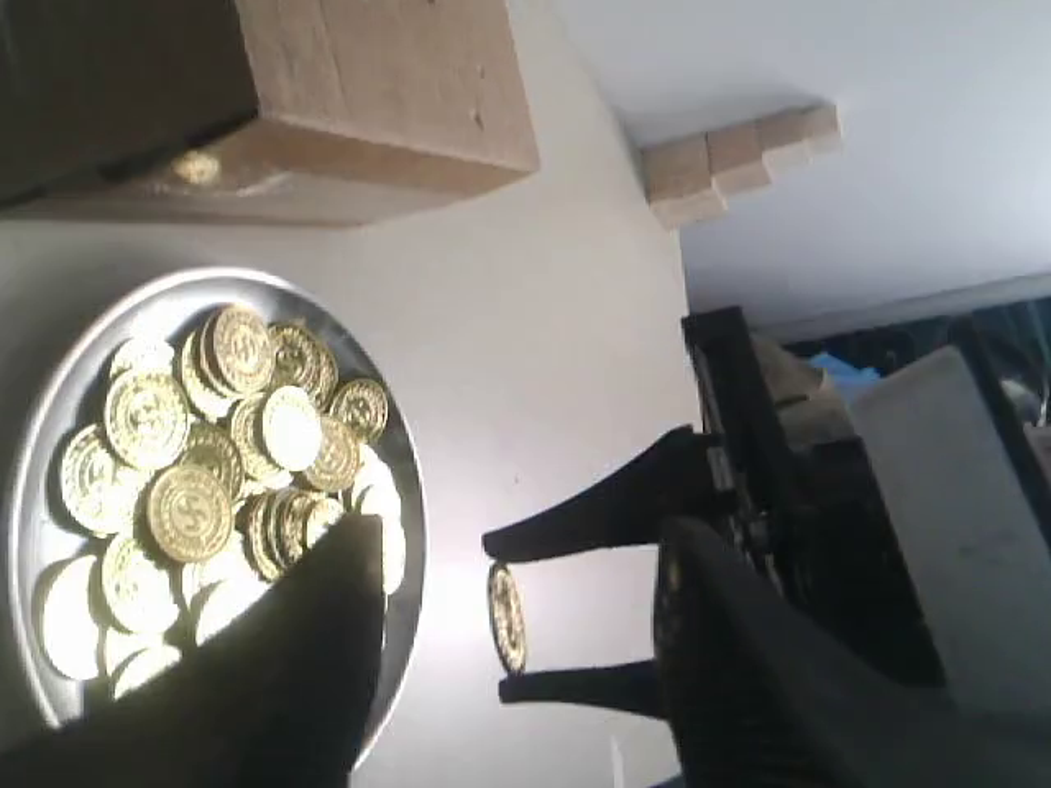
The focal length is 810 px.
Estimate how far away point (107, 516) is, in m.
0.249
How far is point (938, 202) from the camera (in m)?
1.135
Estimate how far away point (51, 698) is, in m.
0.222
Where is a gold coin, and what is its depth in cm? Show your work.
Position in the image: (148, 414)
Endpoints: (141, 469), (150, 372)
Size in the image = sqrt((150 - 141)**2 + (469 - 372)**2) = 97 px
Physical size ~ 3.2 cm
Distance = focal length * physical size / size in the image = 810 * 3.2 / 97 = 26.7 cm
